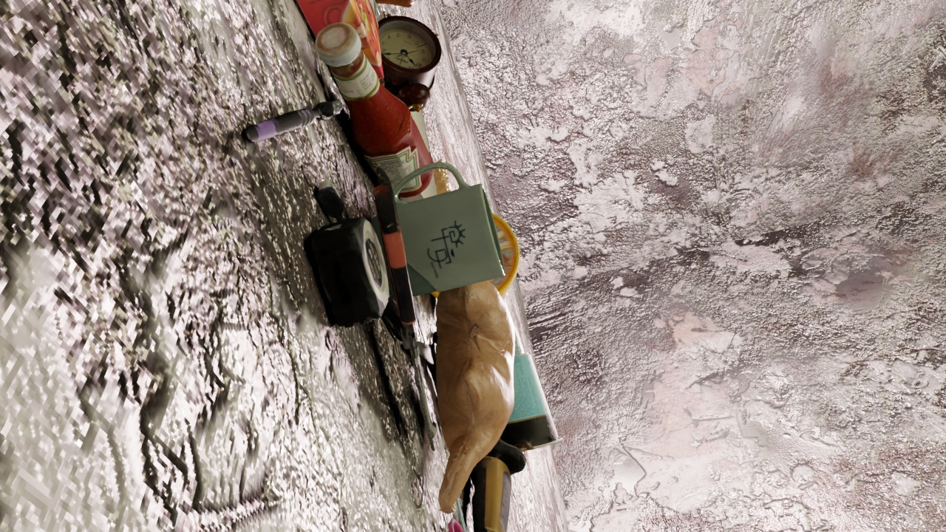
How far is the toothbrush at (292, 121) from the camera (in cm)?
45.6
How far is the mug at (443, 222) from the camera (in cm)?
59.9
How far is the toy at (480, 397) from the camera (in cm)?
64.3
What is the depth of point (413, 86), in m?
0.80
